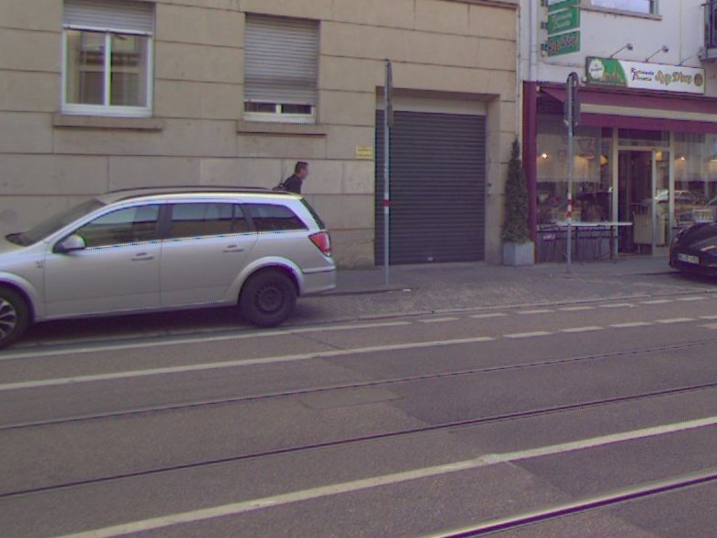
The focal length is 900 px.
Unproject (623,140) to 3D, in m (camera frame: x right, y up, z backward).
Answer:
(5.87, 2.73, -19.45)

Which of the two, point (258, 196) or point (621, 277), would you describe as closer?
point (258, 196)

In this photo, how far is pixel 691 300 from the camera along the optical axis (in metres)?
11.3

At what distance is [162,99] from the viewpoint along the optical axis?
46.1 ft

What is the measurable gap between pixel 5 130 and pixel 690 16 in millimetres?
12588

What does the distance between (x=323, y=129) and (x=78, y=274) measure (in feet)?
18.9

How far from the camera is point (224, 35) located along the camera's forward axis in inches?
561

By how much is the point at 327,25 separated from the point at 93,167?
4057 mm

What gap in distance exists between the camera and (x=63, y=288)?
1006cm

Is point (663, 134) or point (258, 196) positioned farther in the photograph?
point (663, 134)

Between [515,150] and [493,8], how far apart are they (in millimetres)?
2510

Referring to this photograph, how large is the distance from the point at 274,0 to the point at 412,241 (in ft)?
15.0

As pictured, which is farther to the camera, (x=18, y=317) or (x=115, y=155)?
(x=115, y=155)

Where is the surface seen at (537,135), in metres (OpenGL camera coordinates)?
(3.47, 2.50, -17.38)

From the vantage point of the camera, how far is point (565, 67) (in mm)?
14534

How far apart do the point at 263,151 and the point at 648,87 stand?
7.96 m

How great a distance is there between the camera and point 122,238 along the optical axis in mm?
10222

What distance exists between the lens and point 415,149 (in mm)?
15910

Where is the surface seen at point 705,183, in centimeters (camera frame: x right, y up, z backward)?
(790, 182, -1968)

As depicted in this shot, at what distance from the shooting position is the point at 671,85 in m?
17.5

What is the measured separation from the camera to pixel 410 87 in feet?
51.7

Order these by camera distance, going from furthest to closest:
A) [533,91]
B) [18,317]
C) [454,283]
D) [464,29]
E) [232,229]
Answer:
1. [533,91]
2. [464,29]
3. [454,283]
4. [232,229]
5. [18,317]

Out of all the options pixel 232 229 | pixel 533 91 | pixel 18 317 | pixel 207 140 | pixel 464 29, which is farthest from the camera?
pixel 533 91
